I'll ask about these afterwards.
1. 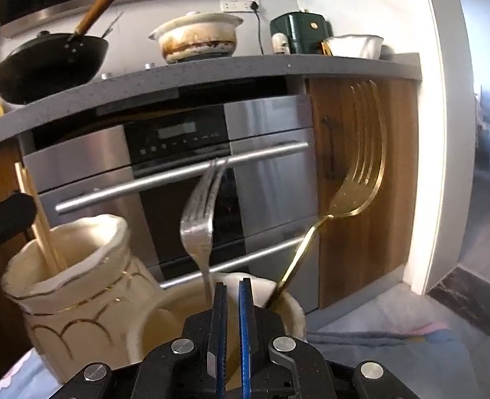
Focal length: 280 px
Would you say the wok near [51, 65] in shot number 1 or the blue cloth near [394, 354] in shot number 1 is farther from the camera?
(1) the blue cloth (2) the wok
(2)

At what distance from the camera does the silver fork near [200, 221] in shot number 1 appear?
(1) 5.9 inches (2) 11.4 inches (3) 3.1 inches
(1)

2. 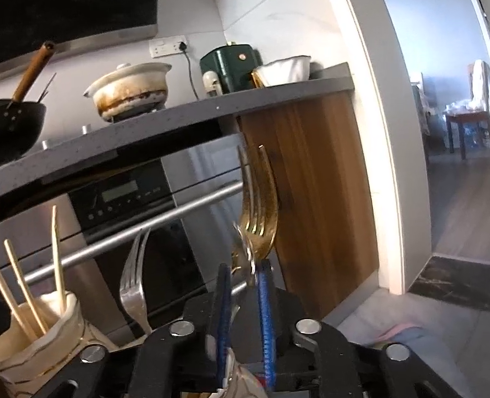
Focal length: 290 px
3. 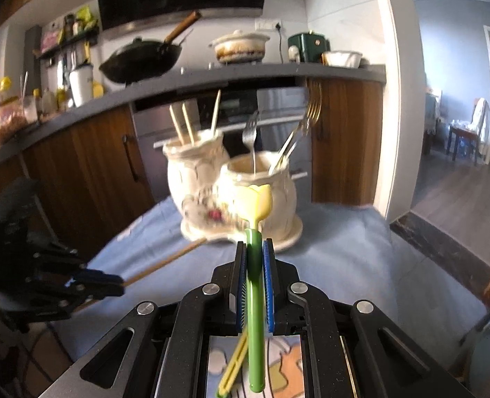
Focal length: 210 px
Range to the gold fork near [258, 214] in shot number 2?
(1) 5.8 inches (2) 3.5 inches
(1)

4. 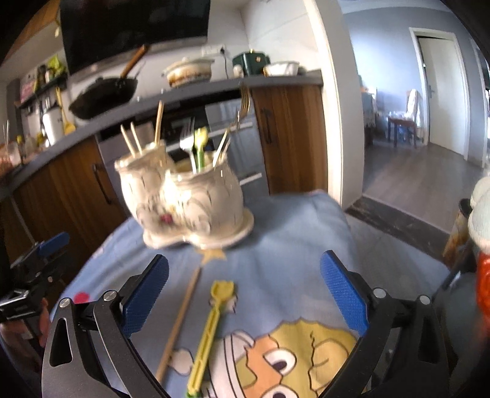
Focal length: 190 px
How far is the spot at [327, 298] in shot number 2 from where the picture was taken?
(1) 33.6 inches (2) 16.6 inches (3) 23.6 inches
(1)

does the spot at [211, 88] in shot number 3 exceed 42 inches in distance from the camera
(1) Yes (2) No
(2)

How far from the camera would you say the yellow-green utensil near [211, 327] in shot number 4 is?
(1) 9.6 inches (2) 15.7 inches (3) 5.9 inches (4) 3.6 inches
(3)

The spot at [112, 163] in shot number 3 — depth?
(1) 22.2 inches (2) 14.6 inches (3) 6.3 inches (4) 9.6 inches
(1)

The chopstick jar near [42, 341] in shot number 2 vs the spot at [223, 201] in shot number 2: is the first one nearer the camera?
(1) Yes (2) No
(1)

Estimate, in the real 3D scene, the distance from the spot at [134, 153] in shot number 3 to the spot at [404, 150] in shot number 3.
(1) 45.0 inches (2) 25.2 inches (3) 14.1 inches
(1)

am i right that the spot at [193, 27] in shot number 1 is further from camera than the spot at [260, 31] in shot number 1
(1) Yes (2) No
(2)

